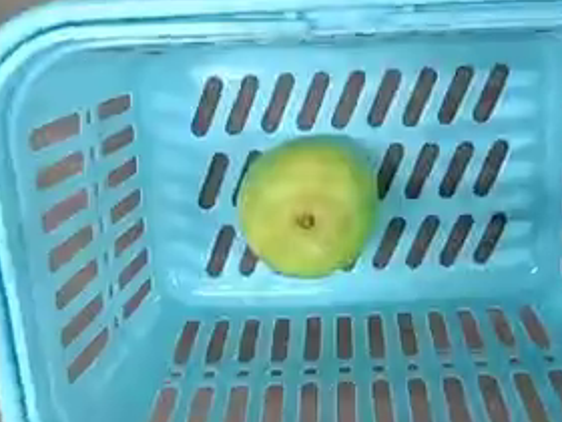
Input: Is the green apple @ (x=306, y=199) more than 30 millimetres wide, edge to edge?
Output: yes
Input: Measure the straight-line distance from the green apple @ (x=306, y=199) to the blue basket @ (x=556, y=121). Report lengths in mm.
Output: 167 millimetres
